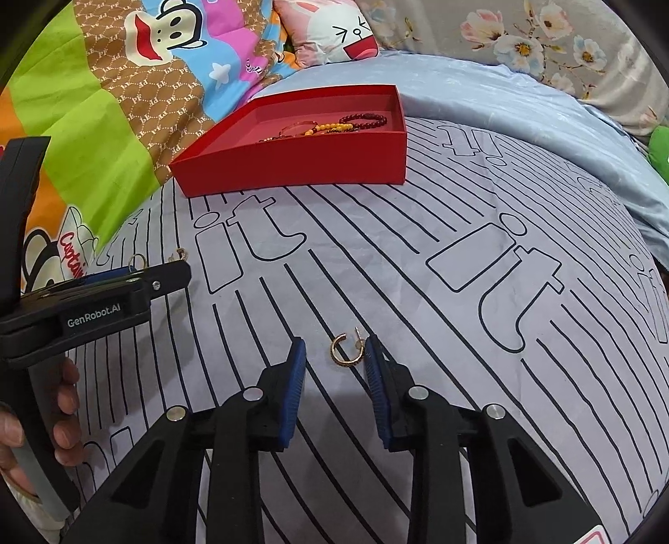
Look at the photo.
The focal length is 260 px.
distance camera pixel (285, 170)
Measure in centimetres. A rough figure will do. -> 22 cm
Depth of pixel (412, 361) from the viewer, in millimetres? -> 121 mm
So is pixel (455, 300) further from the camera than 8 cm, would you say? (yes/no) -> Yes
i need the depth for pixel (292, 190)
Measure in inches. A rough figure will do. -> 9 in
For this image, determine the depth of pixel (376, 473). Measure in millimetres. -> 91 mm
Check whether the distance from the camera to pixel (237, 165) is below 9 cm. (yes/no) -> No
